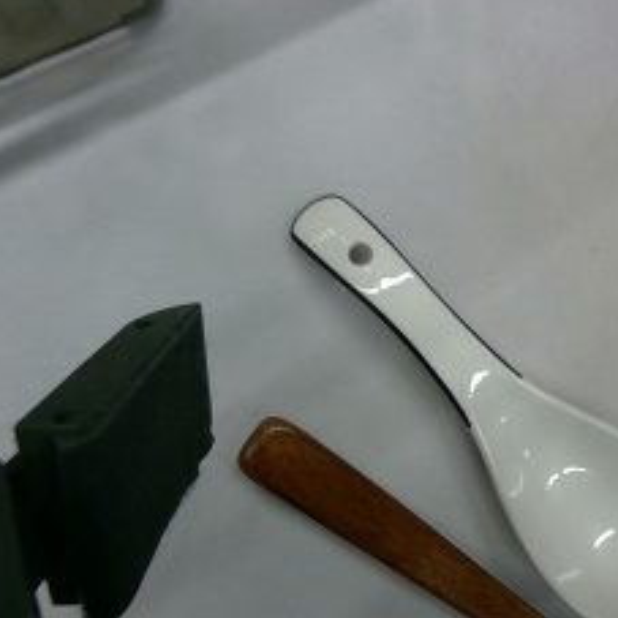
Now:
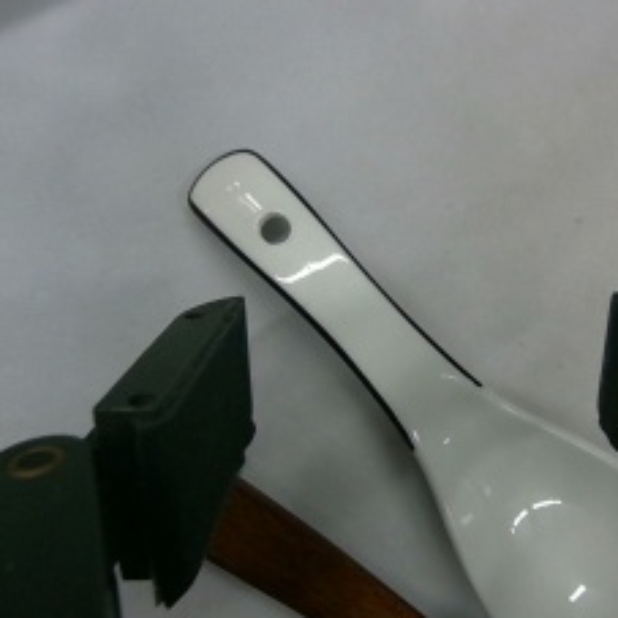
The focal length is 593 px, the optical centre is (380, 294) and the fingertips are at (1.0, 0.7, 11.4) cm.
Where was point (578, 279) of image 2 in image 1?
[595, 296]
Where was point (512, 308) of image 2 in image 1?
[543, 318]
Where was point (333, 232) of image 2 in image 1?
[405, 257]
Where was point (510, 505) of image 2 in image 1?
[549, 477]
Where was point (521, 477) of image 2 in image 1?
[557, 454]
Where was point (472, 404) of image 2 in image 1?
[515, 392]
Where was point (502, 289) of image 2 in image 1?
[534, 303]
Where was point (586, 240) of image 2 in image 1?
[600, 265]
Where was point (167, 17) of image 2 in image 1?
[272, 96]
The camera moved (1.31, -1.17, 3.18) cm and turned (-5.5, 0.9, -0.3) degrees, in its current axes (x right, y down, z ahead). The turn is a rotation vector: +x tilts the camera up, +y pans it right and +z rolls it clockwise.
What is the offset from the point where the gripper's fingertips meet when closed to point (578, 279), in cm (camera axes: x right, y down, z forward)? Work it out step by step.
In image 1: (595, 296)
Lens distortion: small
With the camera's turn undone = (595, 296) rotated by (5.5, -0.9, 0.3) degrees = (586, 240)
Parallax in y = 240 − 279 = -39 px
Pixels from centre = 240 − 294 = -54 px
Depth = (focal length × move down − pixels from centre × move ahead) / parallax = (593 × (-1.17) − (-54) × 3.18) / (-39) = (-693.81 − (-171.72)) / (-39) = -522.09 / (-39) = 13.4 cm
Right of the camera = (x − centre x) × depth / focal length = (578 − 380) × 13.4 / 593 = 4.5 cm
Down from the camera = (y − centre y) × depth / focal length = (279 − 294) × 13.4 / 593 = -0.3 cm
Offset = (right, down, depth) − fingertips = (4.5, -0.3, 13.4) − (1.0, 0.7, 11.4) = (3.5, -1.0, 2.0) cm
Would the fingertips close on that exact spot? no
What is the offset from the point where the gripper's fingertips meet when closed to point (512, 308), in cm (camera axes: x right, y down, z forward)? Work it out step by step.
In image 1: (543, 318)
Lens distortion: small
With the camera's turn undone = (543, 318) rotated by (5.5, -0.9, 0.3) degrees = (533, 262)
Parallax in y = 262 − 308 = -46 px
Pixels from centre = 262 − 294 = -32 px
Depth = (focal length × move down − pixels from centre × move ahead) / parallax = (593 × (-1.17) − (-32) × 3.18) / (-46) = (-693.81 − (-101.76)) / (-46) = -592.05 / (-46) = 12.9 cm
Right of the camera = (x − centre x) × depth / focal length = (512 − 380) × 12.9 / 593 = 2.9 cm
Down from the camera = (y − centre y) × depth / focal length = (308 − 294) × 12.9 / 593 = 0.3 cm
Offset = (right, down, depth) − fingertips = (2.9, 0.3, 12.9) − (1.0, 0.7, 11.4) = (1.9, -0.4, 1.5) cm
Would the fingertips close on that exact spot? no
